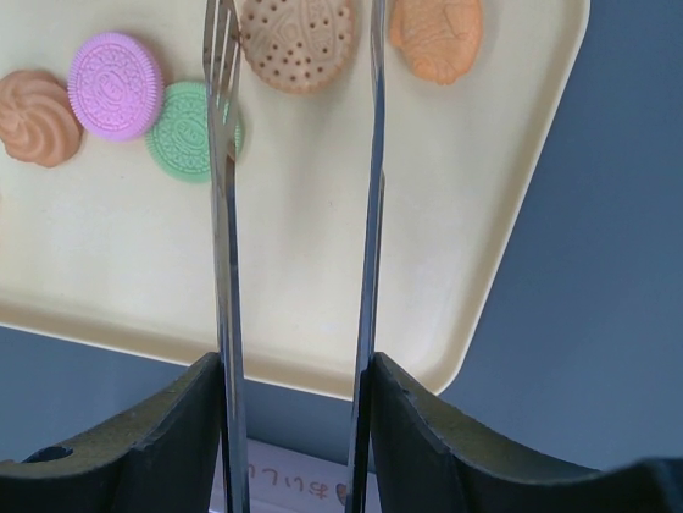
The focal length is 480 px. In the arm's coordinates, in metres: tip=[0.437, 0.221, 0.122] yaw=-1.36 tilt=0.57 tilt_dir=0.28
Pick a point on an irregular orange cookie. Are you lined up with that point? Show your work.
Irregular orange cookie: at (438, 33)
Where the gripper would land: (307, 278)
Offset right in the picture ≈ 0.052 m
Offset up in the picture ≈ 0.108 m
Picture right, in the arm's axes = (cos(yaw), sin(yaw)) = (cos(-1.36), sin(-1.36)) = (0.209, -0.978)
Picture up, in the arm's axes = (-sin(yaw), cos(yaw)) = (0.978, 0.209)
Move = offset right × picture right + offset up × picture up = 0.052 × (0.209, -0.978) + 0.108 × (0.978, 0.209) = (0.116, -0.028) m
Target = tip + move = (0.437, 0.221) + (0.116, -0.028) = (0.553, 0.193) m
Distance to move = √(0.116² + (-0.028)²) = 0.119 m
Lined up (within 0.02 m)? 0.119 ≥ 0.02, so no
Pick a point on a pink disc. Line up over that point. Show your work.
Pink disc: at (116, 82)
Where the gripper would land: (307, 278)
Offset right in the picture ≈ -0.083 m
Offset up in the picture ≈ 0.090 m
Picture right, in the arm's axes = (cos(yaw), sin(yaw)) = (cos(-1.36), sin(-1.36)) = (0.209, -0.978)
Picture up, in the arm's axes = (-sin(yaw), cos(yaw)) = (0.978, 0.209)
Move = offset right × picture right + offset up × picture up = -0.083 × (0.209, -0.978) + 0.090 × (0.978, 0.209) = (0.071, 0.100) m
Target = tip + move = (0.437, 0.221) + (0.071, 0.100) = (0.508, 0.321) m
Distance to move = √(0.071² + 0.100²) = 0.123 m
Lined up before moving (within 0.02 m)? 0.123 ≥ 0.02, so no
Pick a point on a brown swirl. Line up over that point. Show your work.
Brown swirl: at (32, 119)
Where the gripper would land: (307, 278)
Offset right in the picture ≈ -0.122 m
Offset up in the picture ≈ 0.075 m
Picture right, in the arm's axes = (cos(yaw), sin(yaw)) = (cos(-1.36), sin(-1.36)) = (0.209, -0.978)
Picture up, in the arm's axes = (-sin(yaw), cos(yaw)) = (0.978, 0.209)
Move = offset right × picture right + offset up × picture up = -0.122 × (0.209, -0.978) + 0.075 × (0.978, 0.209) = (0.048, 0.135) m
Target = tip + move = (0.437, 0.221) + (0.048, 0.135) = (0.485, 0.356) m
Distance to move = √(0.048² + 0.135²) = 0.143 m
Lined up before moving (within 0.02 m)? 0.143 ≥ 0.02, so no
